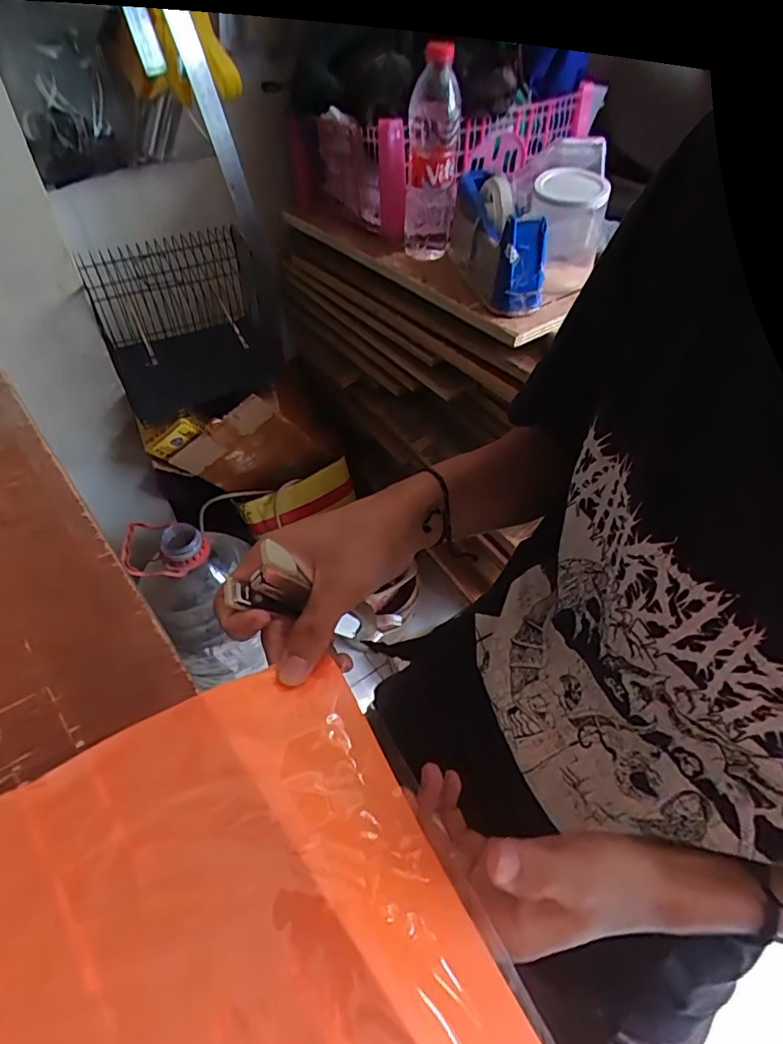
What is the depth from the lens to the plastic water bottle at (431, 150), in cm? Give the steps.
Edge pixels: (437, 40), (429, 260)
Physical span across the line of sight ≈ 27.2 cm
Span in the image = sqrt((437 - 429)^2 + (260 - 40)^2) = 220 px
Focal length ≈ 550 px
Depth = focal length * physical span / span in the image = 550 * 27.2 / 220 = 68.0 cm
